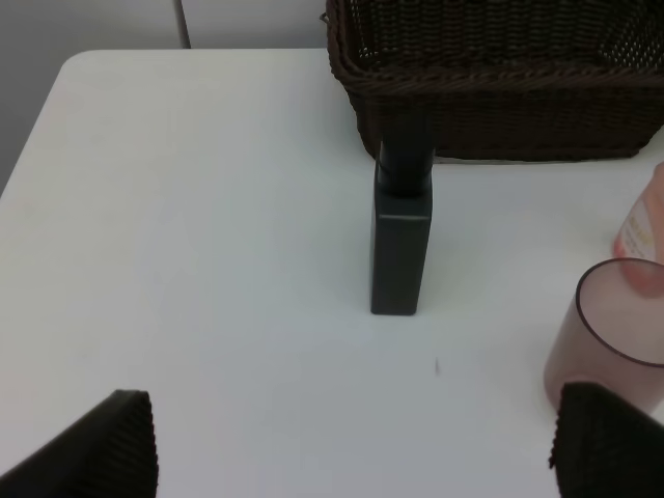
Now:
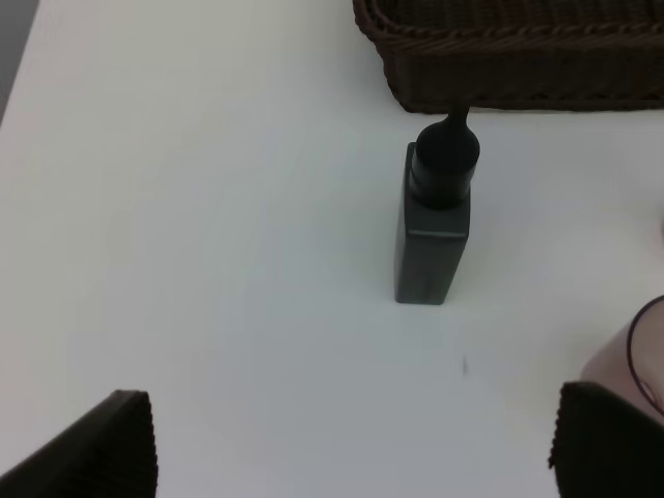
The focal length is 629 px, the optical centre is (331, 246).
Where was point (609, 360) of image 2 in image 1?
[565, 332]
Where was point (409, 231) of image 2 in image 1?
[379, 217]
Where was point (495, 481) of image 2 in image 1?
[470, 472]
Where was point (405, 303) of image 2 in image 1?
[379, 314]
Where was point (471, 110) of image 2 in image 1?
[435, 161]
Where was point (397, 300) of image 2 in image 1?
[373, 311]
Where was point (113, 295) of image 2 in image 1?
[101, 311]
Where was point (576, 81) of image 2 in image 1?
[523, 129]
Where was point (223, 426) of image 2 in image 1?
[202, 426]
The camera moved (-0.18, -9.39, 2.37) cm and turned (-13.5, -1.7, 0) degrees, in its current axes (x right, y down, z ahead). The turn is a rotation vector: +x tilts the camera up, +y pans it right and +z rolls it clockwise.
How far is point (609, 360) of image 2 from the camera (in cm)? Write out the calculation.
Same point in image 1: (565, 332)
Lens distortion: small
Corrected for the turn = (565, 332) rotated by (13.5, 1.7, 0) degrees = (585, 183)
Shift in y = 183 - 360 = -177 px
Pixels from centre = 183 - 246 = -63 px
Depth = (focal length * move down - pixels from centre * move ahead) / shift = (629 * (-9.39) - (-63) * 2.37) / (-177) = (-5906.31 - (-149.31)) / (-177) = -5757 / (-177) = 32.5 cm
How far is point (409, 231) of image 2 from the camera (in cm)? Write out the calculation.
Same point in image 1: (379, 217)
Lens distortion: small
Corrected for the turn = (379, 217) rotated by (13.5, 1.7, 0) degrees = (400, 64)
Shift in y = 64 - 231 = -167 px
Pixels from centre = 64 - 246 = -182 px
Depth = (focal length * move down - pixels from centre * move ahead) / shift = (629 * (-9.39) - (-182) * 2.37) / (-167) = (-5906.31 - (-431.34)) / (-167) = -5474.97 / (-167) = 32.8 cm
